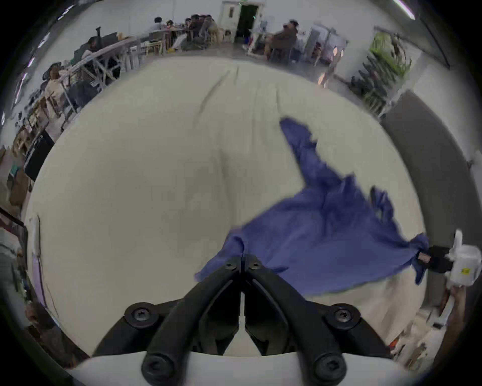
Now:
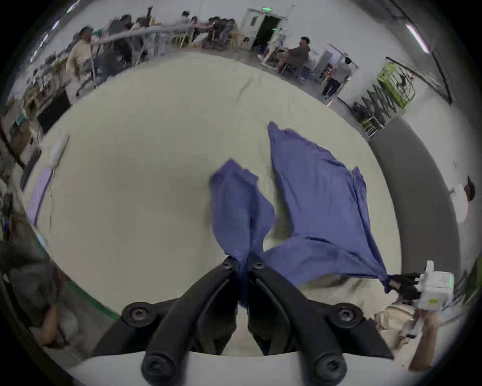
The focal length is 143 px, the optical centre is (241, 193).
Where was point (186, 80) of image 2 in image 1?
[133, 105]
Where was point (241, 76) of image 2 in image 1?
[208, 74]
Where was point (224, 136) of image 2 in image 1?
[164, 199]
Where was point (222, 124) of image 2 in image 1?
[163, 172]
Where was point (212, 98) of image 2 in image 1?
[157, 125]
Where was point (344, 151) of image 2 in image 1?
[360, 150]
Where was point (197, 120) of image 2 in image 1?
[131, 177]
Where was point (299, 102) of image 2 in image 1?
[291, 91]
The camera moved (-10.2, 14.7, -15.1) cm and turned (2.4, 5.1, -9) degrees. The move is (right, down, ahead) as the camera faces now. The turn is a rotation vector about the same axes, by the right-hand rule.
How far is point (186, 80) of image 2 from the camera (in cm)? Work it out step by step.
In image 1: (133, 105)
Lens distortion: too large to triangulate
Estimated depth: about 45.5 cm
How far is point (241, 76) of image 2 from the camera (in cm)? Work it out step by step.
In image 1: (208, 74)
Lens distortion: too large to triangulate
Estimated depth: about 62.8 cm
